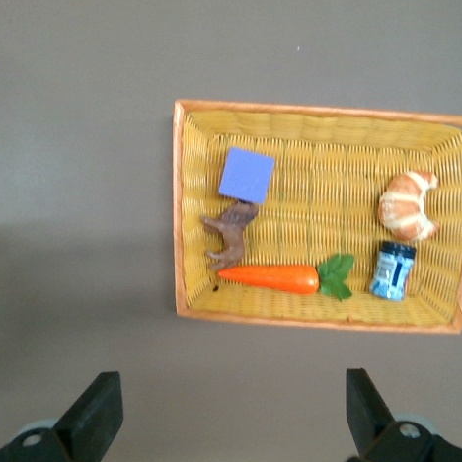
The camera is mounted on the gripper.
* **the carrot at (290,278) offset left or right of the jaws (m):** 0.057 to the right
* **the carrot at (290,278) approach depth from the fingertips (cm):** 37.4
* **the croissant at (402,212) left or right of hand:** right
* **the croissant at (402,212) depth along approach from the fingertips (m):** 0.353
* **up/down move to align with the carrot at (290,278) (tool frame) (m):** 0.044 down
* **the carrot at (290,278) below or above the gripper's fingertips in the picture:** above
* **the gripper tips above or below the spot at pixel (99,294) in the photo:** below
